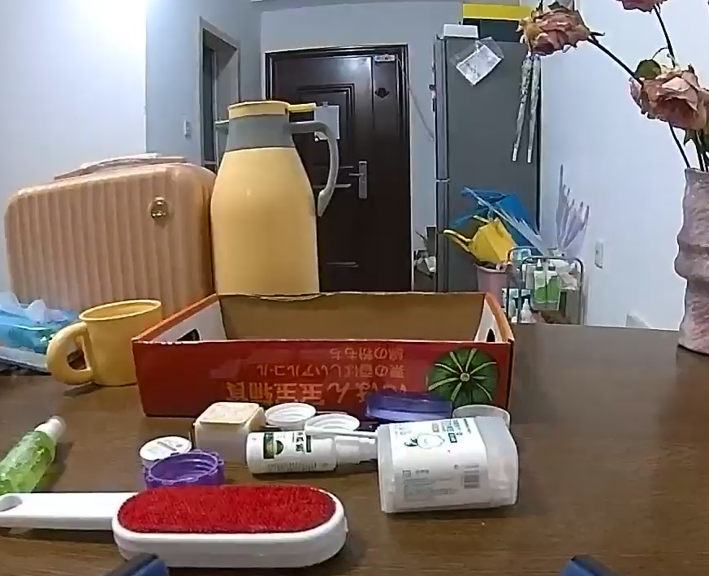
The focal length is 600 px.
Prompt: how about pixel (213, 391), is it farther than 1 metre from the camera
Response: no

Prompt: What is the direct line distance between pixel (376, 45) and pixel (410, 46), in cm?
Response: 27.6 centimetres

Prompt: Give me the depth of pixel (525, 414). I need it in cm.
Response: 50.9 centimetres

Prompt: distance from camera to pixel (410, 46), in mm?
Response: 4757 millimetres

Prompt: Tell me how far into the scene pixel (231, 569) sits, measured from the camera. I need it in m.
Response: 0.294 metres

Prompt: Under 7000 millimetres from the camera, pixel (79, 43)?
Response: yes

